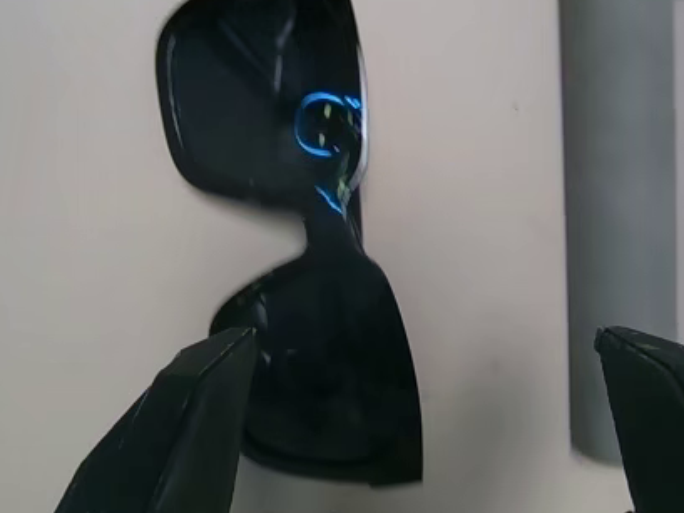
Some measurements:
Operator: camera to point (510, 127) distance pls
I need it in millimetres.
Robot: about 197 millimetres
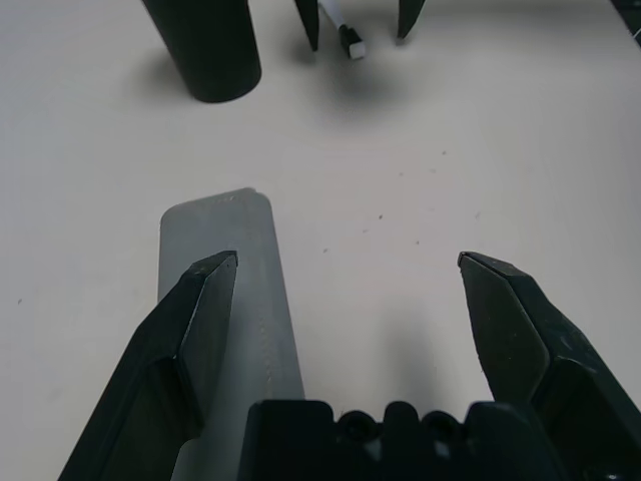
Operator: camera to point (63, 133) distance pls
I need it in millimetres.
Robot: about 298 millimetres
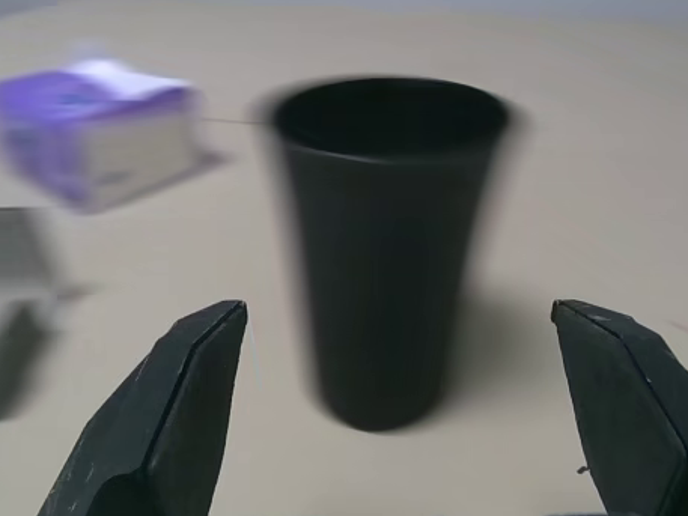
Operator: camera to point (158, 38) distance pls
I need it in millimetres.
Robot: about 817 millimetres
